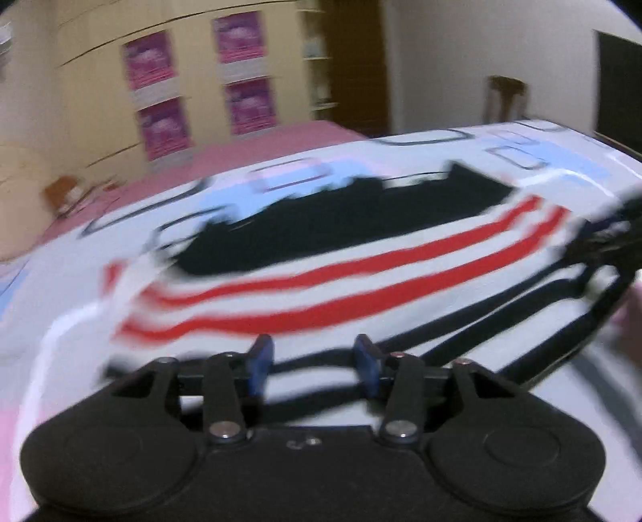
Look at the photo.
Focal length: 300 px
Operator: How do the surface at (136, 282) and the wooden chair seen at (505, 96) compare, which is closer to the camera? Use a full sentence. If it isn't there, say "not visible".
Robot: Weighing the surface at (136, 282) against the wooden chair seen at (505, 96) for camera distance, the nearer is the surface at (136, 282).
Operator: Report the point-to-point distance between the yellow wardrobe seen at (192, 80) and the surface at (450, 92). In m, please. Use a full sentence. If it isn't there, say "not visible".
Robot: The straight-line distance between the yellow wardrobe seen at (192, 80) and the surface at (450, 92) is 2.32 m.
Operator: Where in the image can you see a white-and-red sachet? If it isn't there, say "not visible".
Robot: not visible
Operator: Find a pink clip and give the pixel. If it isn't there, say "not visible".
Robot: not visible
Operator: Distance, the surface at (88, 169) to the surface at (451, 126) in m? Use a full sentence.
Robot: The actual distance between the surface at (88, 169) and the surface at (451, 126) is close to 3.33 m.
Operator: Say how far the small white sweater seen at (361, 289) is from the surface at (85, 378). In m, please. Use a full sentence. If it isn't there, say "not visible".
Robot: The distance of the small white sweater seen at (361, 289) from the surface at (85, 378) is about 0.21 m.
